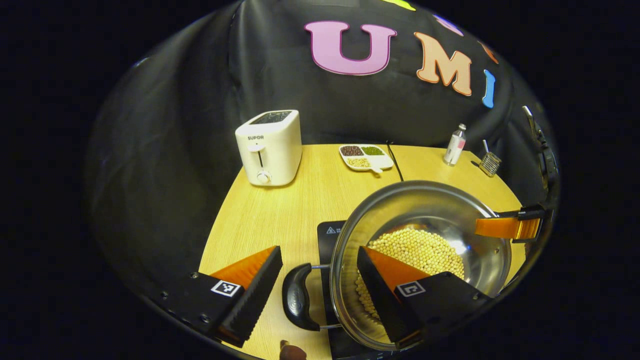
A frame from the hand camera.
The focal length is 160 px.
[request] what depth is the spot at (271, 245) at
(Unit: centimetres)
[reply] approximately 25.6 cm
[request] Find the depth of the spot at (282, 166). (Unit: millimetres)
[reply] approximately 343 mm
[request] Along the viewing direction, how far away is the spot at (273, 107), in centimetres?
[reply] approximately 50.9 cm
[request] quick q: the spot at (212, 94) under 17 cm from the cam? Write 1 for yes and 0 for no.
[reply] 0
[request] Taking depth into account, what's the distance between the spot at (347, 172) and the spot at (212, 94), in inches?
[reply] approximately 19.0 in
